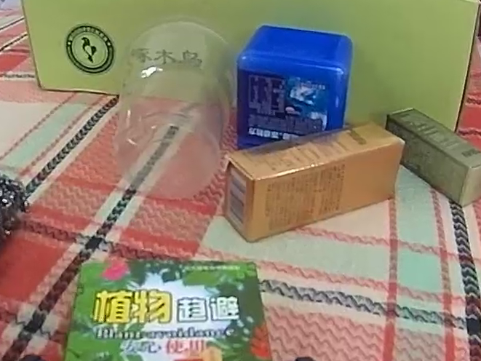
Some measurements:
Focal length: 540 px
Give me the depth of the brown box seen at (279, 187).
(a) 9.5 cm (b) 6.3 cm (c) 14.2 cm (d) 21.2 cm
d
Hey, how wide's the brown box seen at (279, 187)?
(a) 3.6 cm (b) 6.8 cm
a
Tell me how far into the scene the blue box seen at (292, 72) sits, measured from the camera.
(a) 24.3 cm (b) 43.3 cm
a
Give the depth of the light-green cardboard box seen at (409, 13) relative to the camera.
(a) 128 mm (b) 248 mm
b
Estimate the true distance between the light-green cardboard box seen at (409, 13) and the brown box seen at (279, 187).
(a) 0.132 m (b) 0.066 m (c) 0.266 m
a
